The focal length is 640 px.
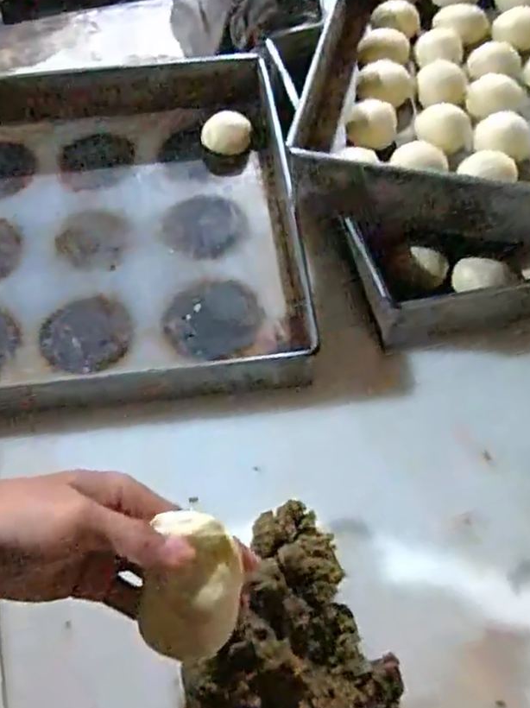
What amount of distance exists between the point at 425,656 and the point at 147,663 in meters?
0.192

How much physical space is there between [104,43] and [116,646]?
0.742 meters

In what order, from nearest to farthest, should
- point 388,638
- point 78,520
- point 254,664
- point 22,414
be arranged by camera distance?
point 78,520 < point 254,664 < point 388,638 < point 22,414

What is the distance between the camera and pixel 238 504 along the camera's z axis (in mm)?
521

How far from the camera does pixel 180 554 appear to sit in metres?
0.336

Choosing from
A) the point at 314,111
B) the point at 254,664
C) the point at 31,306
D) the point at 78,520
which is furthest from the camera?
the point at 314,111

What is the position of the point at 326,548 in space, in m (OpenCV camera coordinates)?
(0.042, 0.135, 0.468)

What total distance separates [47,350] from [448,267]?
1.269ft

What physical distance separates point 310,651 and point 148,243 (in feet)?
1.342

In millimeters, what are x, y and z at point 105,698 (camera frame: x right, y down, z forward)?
(-111, 235, 454)

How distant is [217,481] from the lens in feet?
1.748

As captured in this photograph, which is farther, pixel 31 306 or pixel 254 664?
pixel 31 306

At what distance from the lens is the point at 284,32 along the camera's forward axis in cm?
76.1

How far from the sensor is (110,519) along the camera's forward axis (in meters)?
0.323

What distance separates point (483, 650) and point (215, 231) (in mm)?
434

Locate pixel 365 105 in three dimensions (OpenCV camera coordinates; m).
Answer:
(0.097, -0.242, 0.615)

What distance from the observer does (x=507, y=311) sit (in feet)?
1.781

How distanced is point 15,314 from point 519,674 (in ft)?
1.651

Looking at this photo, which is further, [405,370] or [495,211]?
[405,370]

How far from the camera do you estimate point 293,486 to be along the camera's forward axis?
52.9 centimetres

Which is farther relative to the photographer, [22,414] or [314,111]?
[314,111]

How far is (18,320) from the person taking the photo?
23.94 inches

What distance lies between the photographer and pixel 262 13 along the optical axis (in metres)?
0.748
